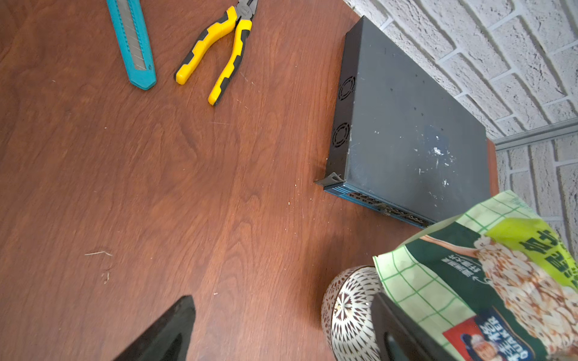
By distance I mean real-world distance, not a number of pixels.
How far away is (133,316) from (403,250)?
0.28m

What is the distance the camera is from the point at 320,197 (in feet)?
0.97

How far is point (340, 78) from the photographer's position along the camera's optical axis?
35.0 centimetres

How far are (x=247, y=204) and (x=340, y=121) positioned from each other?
0.19 metres

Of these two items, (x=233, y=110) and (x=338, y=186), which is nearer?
(x=233, y=110)

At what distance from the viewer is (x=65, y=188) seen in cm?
17.5

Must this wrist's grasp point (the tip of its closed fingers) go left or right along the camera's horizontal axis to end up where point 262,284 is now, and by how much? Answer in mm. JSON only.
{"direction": "left", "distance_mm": 27}

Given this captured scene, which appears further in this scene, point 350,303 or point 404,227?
point 404,227

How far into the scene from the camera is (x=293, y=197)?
0.905ft

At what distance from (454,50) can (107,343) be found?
2.423 ft

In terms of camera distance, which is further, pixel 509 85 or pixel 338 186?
pixel 509 85

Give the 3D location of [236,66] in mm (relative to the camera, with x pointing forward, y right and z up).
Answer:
(253, -60, 140)

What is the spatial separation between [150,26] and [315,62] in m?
0.23

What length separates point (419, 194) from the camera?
33.4cm

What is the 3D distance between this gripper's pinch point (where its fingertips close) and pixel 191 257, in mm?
152

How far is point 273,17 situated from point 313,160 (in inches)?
8.31

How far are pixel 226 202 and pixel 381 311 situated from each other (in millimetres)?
187

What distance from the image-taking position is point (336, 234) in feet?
0.98

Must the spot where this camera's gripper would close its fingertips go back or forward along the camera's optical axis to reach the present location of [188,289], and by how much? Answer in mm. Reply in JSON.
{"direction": "forward", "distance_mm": 111}

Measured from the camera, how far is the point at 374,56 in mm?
336

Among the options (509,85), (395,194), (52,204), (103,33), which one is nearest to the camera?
(52,204)

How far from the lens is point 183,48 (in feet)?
0.78

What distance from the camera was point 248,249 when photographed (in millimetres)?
239

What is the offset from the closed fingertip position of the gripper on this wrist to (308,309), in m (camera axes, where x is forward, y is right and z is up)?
(0.168, 0.030, -0.099)

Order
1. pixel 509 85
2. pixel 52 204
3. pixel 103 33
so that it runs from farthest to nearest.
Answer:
pixel 509 85 > pixel 103 33 > pixel 52 204

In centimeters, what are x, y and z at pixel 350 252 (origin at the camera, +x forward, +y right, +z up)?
(30.7, 10.0, -9.4)

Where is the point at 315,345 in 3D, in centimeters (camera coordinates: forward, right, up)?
(26.1, 4.0, -19.3)
